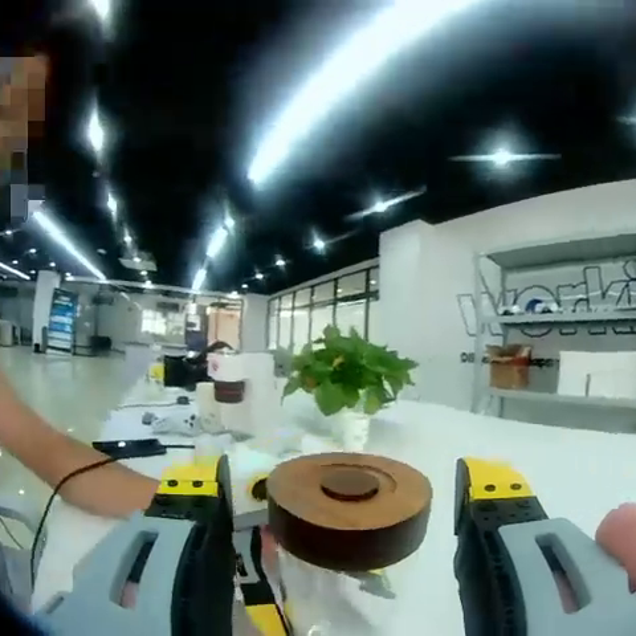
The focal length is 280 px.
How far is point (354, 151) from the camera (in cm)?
235.0
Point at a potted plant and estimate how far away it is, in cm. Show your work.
Pixel: (351, 376)
Edge pixels: (304, 347), (383, 407)
Size in pixels = √((383 - 304)² + (407 - 347)²) = 99 px
True size ≈ 27.4 cm
Depth = focal length × true size / size in pixels = 280 × 27.4 / 99 = 77.5 cm
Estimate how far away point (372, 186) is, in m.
2.89
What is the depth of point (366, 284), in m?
4.78
